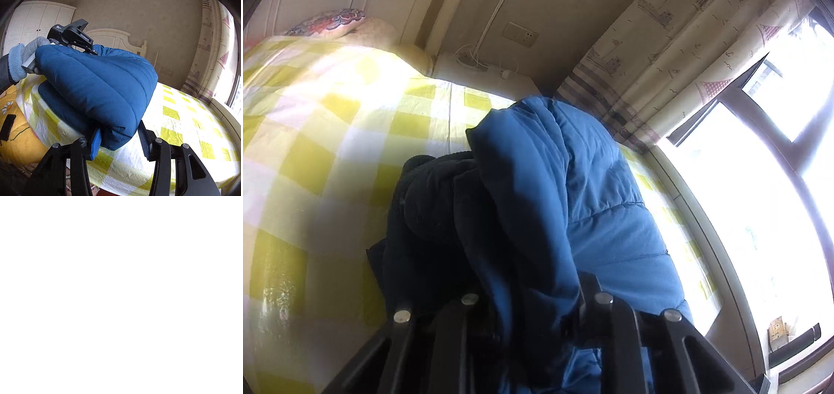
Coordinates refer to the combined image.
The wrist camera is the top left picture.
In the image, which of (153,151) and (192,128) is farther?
(192,128)

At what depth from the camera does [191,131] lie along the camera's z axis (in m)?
0.178

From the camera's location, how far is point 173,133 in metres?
0.168

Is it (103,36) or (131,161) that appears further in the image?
(103,36)

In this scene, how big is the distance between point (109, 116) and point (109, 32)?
5.297ft

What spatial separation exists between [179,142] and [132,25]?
1572 millimetres

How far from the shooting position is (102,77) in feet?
0.341

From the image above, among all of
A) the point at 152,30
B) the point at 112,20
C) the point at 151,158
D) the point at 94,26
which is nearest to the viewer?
the point at 151,158

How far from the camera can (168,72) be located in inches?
46.18

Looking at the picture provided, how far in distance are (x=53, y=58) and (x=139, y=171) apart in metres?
0.210

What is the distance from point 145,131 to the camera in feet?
0.301

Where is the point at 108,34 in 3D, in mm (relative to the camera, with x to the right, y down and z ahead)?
(-216, -1072, 1257)

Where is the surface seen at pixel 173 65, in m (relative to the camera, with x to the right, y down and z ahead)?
(0.732, -0.476, 1.106)

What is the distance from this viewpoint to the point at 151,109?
235mm

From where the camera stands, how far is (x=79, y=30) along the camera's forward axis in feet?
0.572

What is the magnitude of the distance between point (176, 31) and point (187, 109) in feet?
4.211

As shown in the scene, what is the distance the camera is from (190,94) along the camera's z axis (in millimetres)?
835
